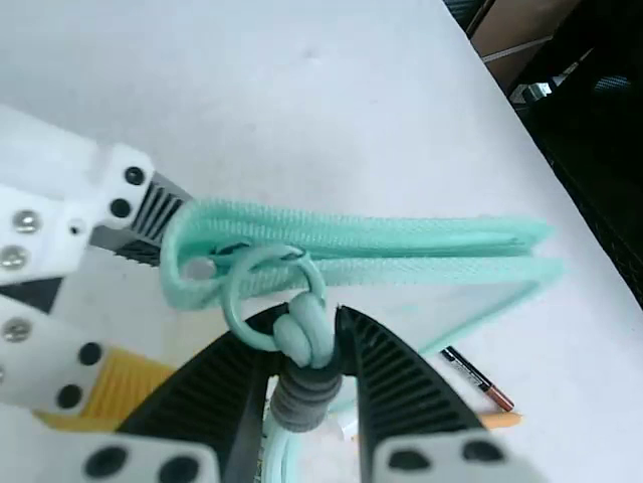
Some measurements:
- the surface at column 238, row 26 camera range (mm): 406
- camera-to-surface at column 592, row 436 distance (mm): 388
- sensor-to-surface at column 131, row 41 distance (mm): 362
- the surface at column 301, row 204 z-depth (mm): 366
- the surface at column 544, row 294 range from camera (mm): 424
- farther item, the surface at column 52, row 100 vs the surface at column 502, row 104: surface at column 502, row 104
